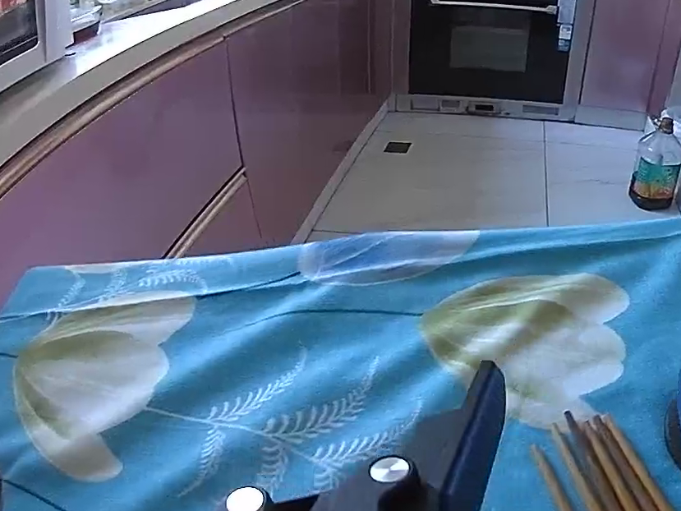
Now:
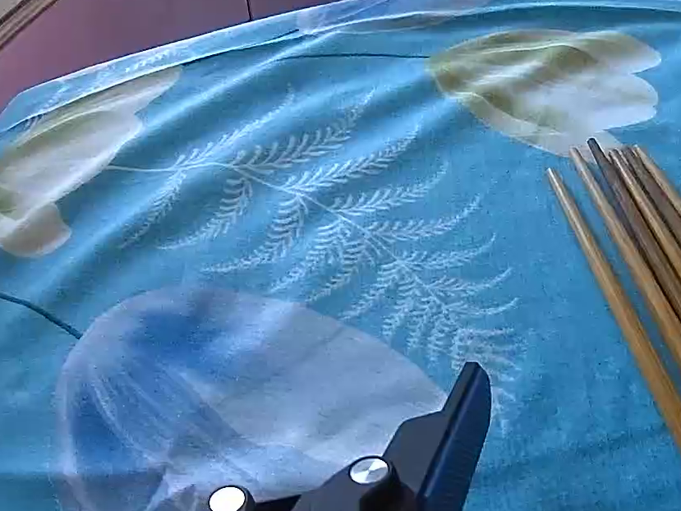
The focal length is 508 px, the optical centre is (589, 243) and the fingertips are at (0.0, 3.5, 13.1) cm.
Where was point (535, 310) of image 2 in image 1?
out of view
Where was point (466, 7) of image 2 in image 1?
[451, 253]
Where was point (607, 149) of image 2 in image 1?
[581, 421]
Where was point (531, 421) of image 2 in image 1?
out of view
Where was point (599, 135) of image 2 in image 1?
[573, 404]
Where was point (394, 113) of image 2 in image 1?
[398, 385]
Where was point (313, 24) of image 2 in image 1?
[313, 267]
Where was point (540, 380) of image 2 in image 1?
out of view
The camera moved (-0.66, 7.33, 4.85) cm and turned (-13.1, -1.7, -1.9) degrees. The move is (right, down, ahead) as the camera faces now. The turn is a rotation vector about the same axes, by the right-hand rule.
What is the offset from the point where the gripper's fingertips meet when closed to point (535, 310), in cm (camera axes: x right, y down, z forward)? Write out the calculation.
Match in image 1: out of view, so can't triangulate
Depth by eye: about 16.3 cm
Right of the camera = (x - centre x) * depth / focal length = (535 - 589) * 16.3 / 508 = -1.7 cm
Down from the camera = (y - centre y) * depth / focal length = (310 - 243) * 16.3 / 508 = 2.1 cm
From the fingertips = (right, down, depth) - fingertips = (-1.7, 2.1, 16.3) - (0.0, 3.5, 13.1) = (-1.7, -1.4, 3.2) cm
Between the fingers? no
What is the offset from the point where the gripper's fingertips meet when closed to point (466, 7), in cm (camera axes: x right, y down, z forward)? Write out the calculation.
Match in image 1: (451, 253)
Lens distortion: too large to triangulate
Depth by eye: about 28.4 cm
Right of the camera: about -7.6 cm
Down from the camera: about -14.6 cm
From the fingertips = (right, down, depth) - fingertips = (-7.6, -14.6, 28.4) - (0.0, 3.5, 13.1) = (-7.6, -18.1, 15.3) cm
Between the fingers? no
